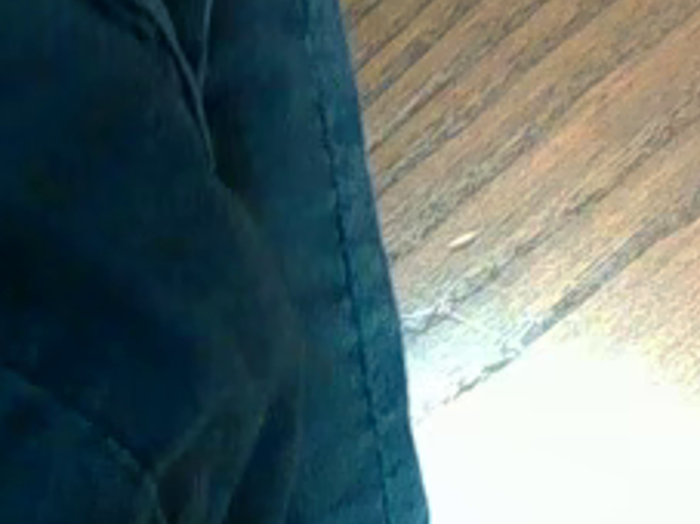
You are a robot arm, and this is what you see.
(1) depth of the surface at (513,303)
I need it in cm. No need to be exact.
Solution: 14
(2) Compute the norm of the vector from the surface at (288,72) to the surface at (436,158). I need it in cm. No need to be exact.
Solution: 2
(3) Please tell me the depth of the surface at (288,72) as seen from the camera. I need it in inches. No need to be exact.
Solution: 5
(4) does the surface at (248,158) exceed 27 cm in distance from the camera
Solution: No.
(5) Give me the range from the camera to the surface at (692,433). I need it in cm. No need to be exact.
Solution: 14
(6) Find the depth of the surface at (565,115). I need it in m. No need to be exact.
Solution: 0.13
